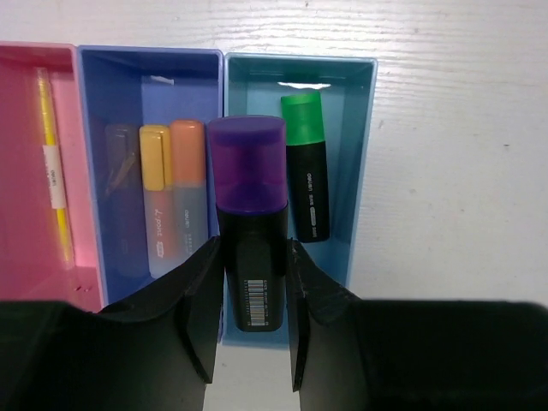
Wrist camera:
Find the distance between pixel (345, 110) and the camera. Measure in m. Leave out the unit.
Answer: 0.225
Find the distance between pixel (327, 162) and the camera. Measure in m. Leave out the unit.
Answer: 0.244
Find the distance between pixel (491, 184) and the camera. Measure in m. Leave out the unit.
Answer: 0.242
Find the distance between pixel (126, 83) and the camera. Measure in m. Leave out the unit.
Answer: 0.216
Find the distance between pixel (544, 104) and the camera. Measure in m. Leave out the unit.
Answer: 0.225
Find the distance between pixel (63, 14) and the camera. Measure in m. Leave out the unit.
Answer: 0.228
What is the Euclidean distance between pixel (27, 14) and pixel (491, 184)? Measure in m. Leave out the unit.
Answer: 0.348
